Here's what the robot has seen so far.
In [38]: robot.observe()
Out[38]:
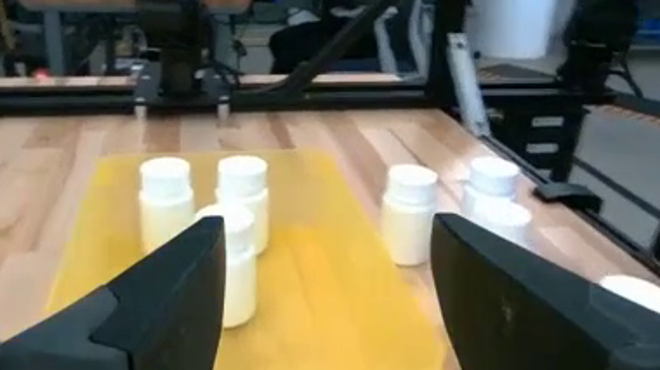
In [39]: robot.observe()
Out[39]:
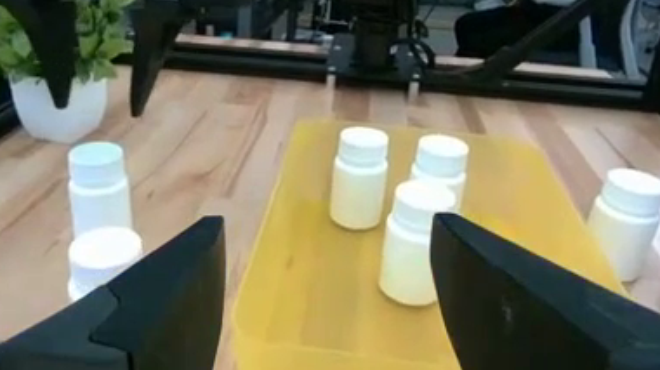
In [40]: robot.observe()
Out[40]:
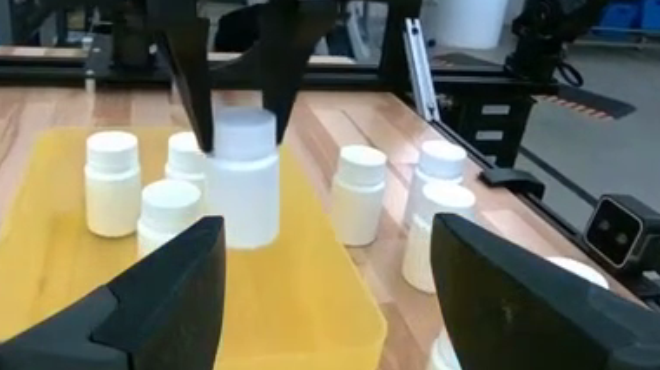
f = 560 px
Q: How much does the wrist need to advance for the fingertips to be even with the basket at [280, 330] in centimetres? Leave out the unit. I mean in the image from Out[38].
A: 20.0
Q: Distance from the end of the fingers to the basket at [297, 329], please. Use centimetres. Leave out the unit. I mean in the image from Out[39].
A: 23.9
